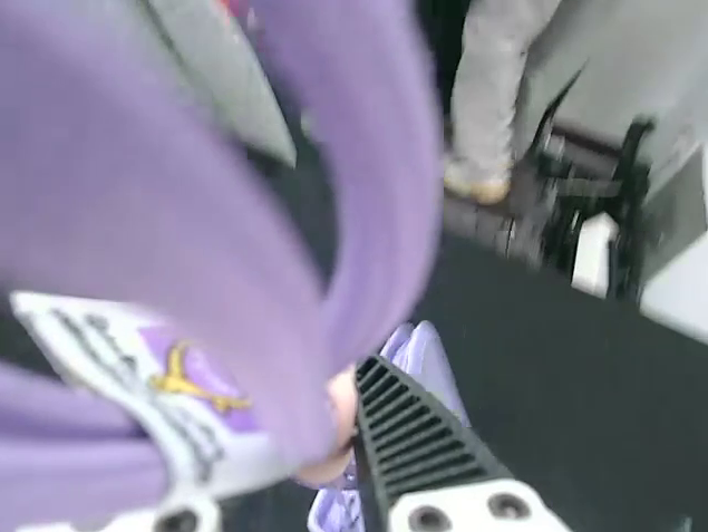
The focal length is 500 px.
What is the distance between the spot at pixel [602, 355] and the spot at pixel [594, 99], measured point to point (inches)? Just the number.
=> 45.7
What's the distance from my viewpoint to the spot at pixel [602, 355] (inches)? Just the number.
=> 16.0
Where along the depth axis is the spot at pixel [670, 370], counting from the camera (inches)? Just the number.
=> 16.0
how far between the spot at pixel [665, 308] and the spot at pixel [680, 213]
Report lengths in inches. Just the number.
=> 7.4
